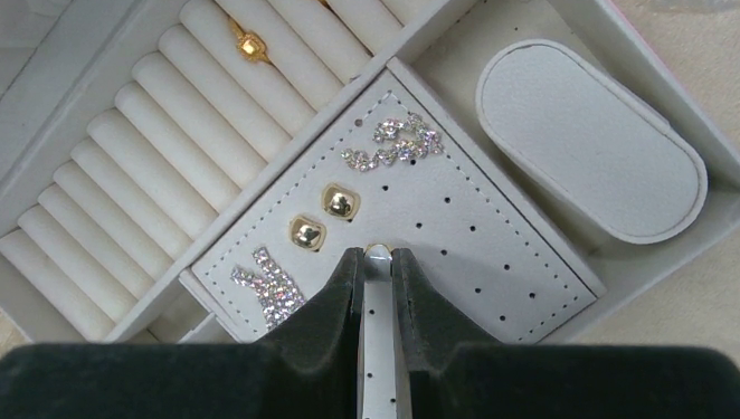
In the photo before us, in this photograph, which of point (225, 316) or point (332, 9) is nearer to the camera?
point (332, 9)

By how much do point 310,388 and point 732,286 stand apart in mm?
238

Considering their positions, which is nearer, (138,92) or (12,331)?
(138,92)

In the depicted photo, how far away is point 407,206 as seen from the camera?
6.13 inches

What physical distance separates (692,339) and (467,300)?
138mm

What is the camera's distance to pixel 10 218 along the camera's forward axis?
193 mm

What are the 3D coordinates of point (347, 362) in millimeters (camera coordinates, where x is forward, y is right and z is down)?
(67, -3, 21)

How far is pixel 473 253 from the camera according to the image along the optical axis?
0.153 metres

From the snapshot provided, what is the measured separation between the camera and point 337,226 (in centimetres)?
16.3

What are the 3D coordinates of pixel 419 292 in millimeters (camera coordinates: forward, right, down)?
(104, 11, 18)

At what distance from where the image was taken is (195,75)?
170mm

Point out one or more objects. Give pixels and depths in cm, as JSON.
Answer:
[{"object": "tiny gold stud", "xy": [378, 250], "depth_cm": 15.6}, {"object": "oval white cushion", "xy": [589, 141], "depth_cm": 13.1}]

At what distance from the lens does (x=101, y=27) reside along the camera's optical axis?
159mm

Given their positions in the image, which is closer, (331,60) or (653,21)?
(331,60)

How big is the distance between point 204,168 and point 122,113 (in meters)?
0.037

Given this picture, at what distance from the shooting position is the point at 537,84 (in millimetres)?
131

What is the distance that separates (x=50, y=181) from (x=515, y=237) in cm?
17.5

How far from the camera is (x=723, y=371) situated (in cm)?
3.2
